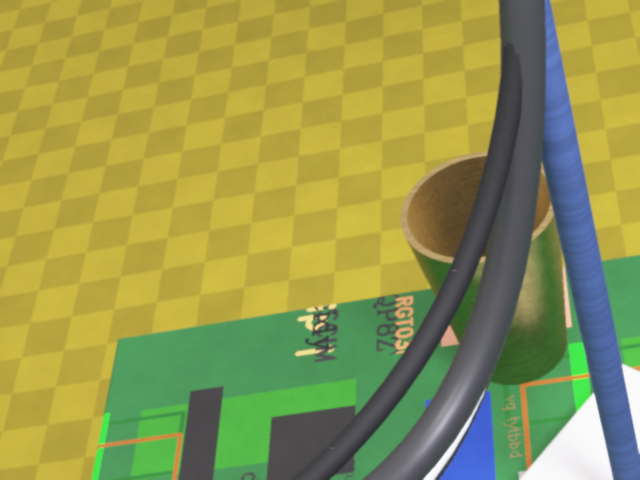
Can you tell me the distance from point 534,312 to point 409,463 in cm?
19.7

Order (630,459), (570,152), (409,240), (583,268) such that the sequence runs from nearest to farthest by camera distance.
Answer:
(570,152) → (583,268) → (630,459) → (409,240)

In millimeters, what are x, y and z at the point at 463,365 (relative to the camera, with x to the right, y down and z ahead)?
(44, 39, 430)

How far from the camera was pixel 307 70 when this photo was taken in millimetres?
2022

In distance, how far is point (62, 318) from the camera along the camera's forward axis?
1788 millimetres

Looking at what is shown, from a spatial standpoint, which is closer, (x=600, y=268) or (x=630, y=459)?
(x=600, y=268)

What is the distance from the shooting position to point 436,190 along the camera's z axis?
0.62m

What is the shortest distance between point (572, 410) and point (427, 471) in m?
0.21

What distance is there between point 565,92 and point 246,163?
151.0 cm

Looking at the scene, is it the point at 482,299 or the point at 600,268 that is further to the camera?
the point at 600,268

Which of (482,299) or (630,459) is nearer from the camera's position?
(482,299)

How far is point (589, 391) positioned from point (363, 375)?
0.359ft

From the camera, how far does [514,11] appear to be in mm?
384

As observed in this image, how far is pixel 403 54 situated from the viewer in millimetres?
1986

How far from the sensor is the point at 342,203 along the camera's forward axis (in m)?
1.80

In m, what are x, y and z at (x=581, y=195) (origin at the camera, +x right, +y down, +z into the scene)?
(0.082, -0.014, 0.436)

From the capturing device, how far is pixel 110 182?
1963 mm

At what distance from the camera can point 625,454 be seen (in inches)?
20.66

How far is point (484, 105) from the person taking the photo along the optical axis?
6.091ft

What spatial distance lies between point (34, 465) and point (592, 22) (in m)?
0.95

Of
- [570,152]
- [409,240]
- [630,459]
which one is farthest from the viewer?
[409,240]

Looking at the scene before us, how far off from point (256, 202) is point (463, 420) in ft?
4.67

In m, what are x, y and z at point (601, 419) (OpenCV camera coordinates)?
(0.104, 0.066, 0.515)
